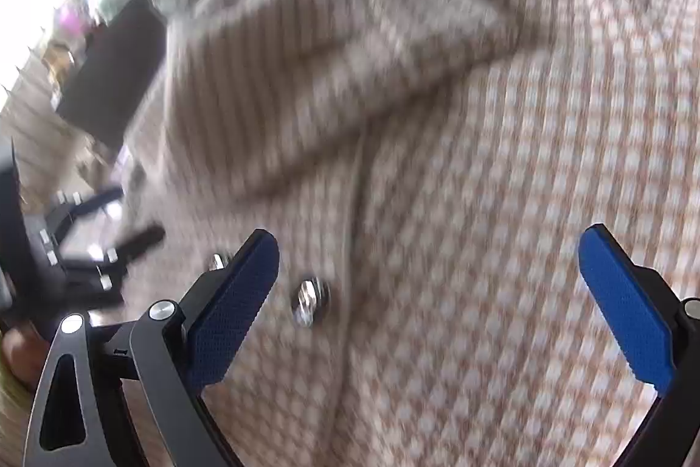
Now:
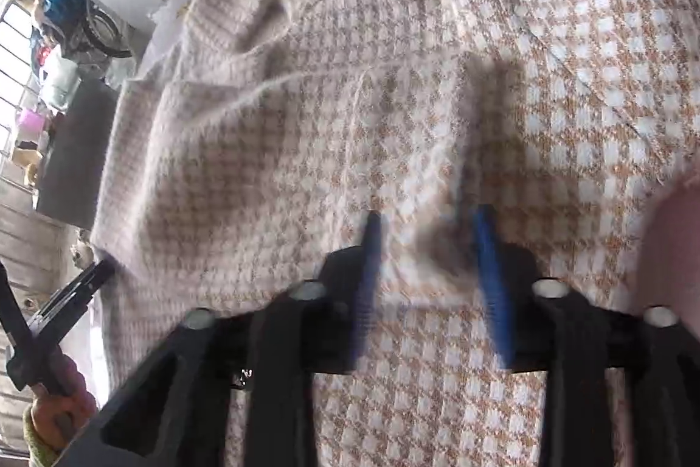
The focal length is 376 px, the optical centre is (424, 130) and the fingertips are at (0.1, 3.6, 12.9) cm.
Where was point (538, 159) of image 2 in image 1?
[663, 133]
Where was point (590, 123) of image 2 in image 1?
out of view
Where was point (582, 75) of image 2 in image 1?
out of view
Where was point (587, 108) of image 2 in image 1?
out of view
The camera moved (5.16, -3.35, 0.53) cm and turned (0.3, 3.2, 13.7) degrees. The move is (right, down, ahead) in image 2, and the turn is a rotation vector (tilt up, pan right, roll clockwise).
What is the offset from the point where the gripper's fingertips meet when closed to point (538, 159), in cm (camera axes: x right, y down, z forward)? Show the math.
Match in image 1: (663, 133)
Lens distortion: too large to triangulate
Depth: about 14.3 cm
Right of the camera: about 4.5 cm
Down from the camera: about 1.1 cm
Offset = (right, down, depth) - fingertips = (4.5, 1.1, 14.3) - (0.1, 3.6, 12.9) = (4.4, -2.5, 1.4) cm
If I closed now, would that point be between the fingertips? no
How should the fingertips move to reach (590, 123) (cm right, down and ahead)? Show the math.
Match in image 1: out of view, so can't triangulate
Depth: about 13.4 cm
Right of the camera: about 6.4 cm
Down from the camera: about -0.3 cm
Offset = (right, down, depth) - fingertips = (6.4, -0.3, 13.4) - (0.1, 3.6, 12.9) = (6.3, -3.9, 0.5) cm
If I closed now, would that point be between the fingertips? no
